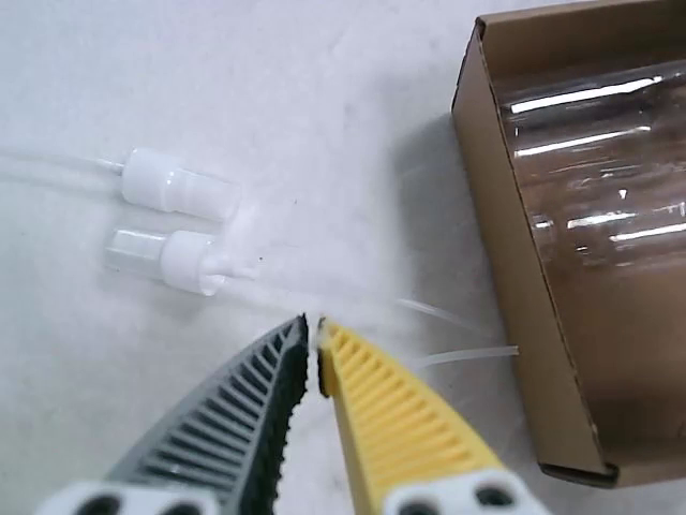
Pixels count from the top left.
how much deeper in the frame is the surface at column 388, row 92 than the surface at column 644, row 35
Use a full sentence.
From the viewpoint, the surface at column 388, row 92 is farther than the surface at column 644, row 35 by approximately 4.5 centimeters.
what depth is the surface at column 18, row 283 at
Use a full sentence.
The range from the camera to the surface at column 18, row 283 is 24.0 centimeters.
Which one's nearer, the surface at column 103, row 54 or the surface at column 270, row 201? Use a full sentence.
In the comparison between the surface at column 103, row 54 and the surface at column 270, row 201, the closer to the camera is the surface at column 270, row 201.
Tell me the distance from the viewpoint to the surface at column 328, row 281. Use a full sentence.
In this image, the depth of the surface at column 328, row 281 is roughly 22.7 centimeters.
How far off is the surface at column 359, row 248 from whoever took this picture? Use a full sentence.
From where the picture was taken, the surface at column 359, row 248 is about 23.5 centimeters away.
